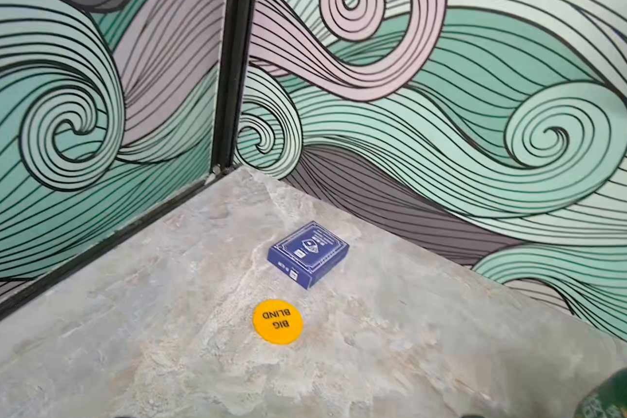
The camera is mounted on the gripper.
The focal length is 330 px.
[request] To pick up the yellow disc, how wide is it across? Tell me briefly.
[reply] 0.049 metres or so.
